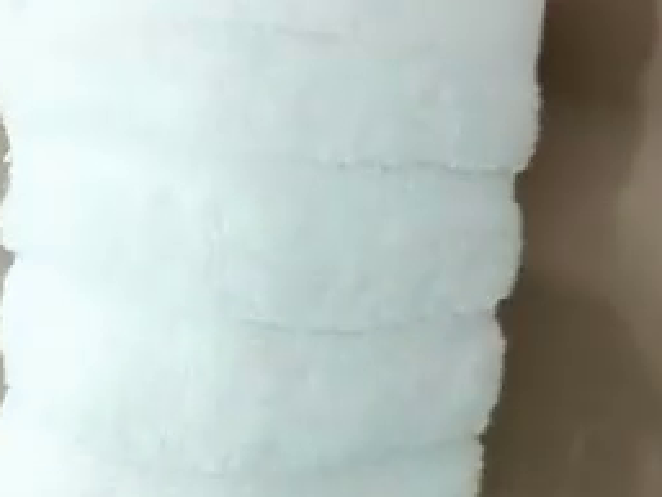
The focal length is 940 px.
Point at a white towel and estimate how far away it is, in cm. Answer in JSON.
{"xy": [258, 29], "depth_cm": 9.3}
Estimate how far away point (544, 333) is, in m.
0.16
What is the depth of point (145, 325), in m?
0.10
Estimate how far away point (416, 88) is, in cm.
10.1
